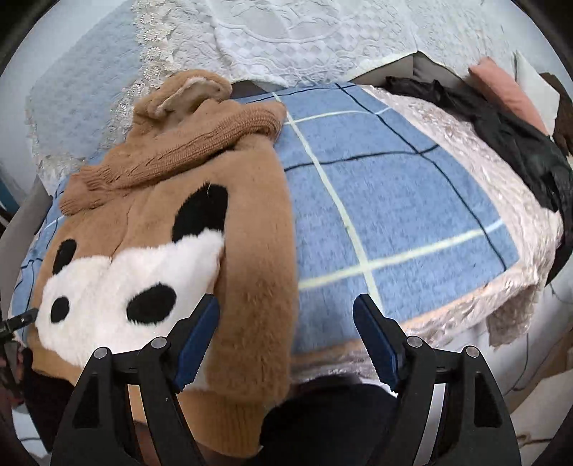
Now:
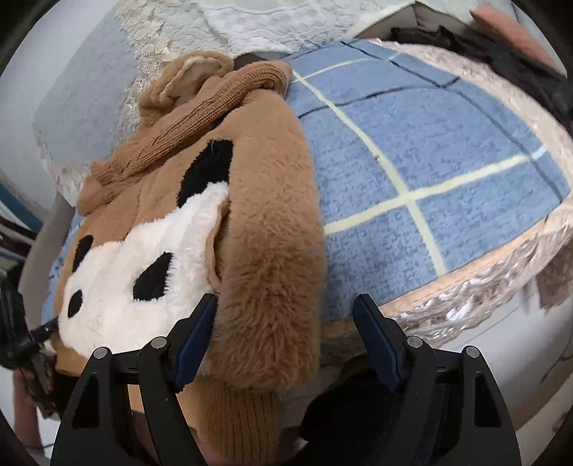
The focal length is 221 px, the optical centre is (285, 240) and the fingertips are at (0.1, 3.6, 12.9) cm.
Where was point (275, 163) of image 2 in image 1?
[265, 224]
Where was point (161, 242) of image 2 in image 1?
[156, 272]
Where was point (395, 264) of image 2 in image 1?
[348, 317]
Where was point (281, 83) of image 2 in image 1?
[275, 130]
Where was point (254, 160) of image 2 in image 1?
[247, 217]
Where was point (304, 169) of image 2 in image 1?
[287, 232]
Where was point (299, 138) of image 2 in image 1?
[285, 201]
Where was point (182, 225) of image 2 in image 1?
[178, 263]
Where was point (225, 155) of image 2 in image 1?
[220, 203]
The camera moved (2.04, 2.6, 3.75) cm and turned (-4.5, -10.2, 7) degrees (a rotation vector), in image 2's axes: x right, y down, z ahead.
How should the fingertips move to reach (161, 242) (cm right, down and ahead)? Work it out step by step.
Same point in image 1: (156, 272)
Lens distortion: large, but it mostly cancels out here
With the camera's turn undone = (156, 272) rotated by (4.5, 10.2, -7) degrees = (208, 264)
Disparity in x = 208 − 161 = 47 px
Pixels from centre = 208 − 285 = -77 px
Depth = (focal length × move right − pixels from centre × move ahead) ÷ disparity = (221 × 2.04 − (-77) × 3.75) ÷ 47 = (450.84 − (-288.75)) ÷ 47 = 739.59 ÷ 47 = 15.7 cm
Right of the camera ≈ -9.9 cm
Down from the camera ≈ 0.1 cm
From the fingertips = (right, down, depth) − fingertips = (-9.9, 0.1, 15.7) − (0.1, 3.6, 12.9) = (-10.0, -3.5, 2.8) cm
Between the fingers? no
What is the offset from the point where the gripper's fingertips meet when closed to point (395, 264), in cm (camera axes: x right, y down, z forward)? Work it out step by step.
Same point in image 1: (348, 317)
Lens distortion: too large to triangulate
Depth ≈ 11.5 cm
Right of the camera ≈ 6.3 cm
Down from the camera ≈ 1.3 cm
From the fingertips = (right, down, depth) − fingertips = (6.3, 1.3, 11.5) − (0.1, 3.6, 12.9) = (6.2, -2.3, -1.4) cm
Between the fingers? no
